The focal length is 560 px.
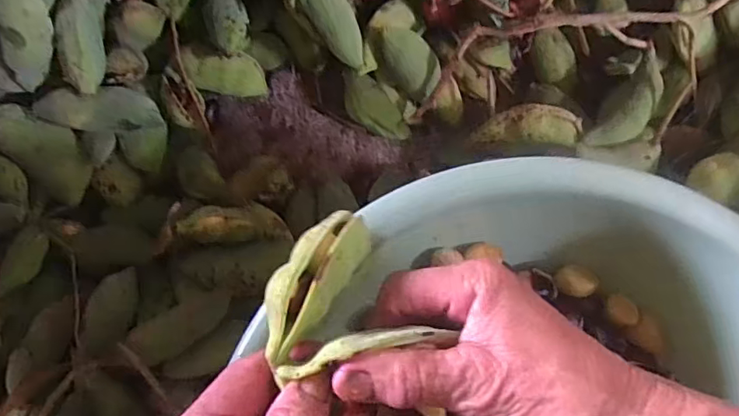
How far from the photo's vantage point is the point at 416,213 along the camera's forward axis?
322mm

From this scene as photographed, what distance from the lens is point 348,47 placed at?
0.44m

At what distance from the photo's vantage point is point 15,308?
415mm

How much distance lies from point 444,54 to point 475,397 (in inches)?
13.13

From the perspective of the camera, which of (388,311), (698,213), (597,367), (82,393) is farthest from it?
(82,393)

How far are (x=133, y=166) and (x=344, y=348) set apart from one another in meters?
0.31

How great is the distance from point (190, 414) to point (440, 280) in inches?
4.59

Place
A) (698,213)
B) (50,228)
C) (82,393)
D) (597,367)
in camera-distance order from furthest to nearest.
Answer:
1. (50,228)
2. (82,393)
3. (698,213)
4. (597,367)

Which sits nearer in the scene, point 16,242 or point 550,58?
point 16,242

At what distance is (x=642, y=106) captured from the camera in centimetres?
43.8

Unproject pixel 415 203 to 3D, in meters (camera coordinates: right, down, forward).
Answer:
(0.026, -0.002, 0.321)

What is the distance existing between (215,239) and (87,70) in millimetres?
160

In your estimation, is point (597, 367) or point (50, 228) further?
point (50, 228)

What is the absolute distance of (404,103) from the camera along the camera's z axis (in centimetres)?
47.7

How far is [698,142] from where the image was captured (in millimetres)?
471

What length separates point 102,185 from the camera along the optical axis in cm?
45.6

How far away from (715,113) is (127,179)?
0.50 metres

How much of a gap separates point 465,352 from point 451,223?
139 millimetres

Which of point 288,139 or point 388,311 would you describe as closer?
point 388,311

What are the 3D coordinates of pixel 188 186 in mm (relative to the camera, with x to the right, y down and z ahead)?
(-146, -17, 447)

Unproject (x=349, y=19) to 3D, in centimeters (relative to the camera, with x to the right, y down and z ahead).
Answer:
(-1.6, -14.9, 43.7)

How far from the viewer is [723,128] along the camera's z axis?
0.48m

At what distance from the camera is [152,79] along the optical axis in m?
0.47
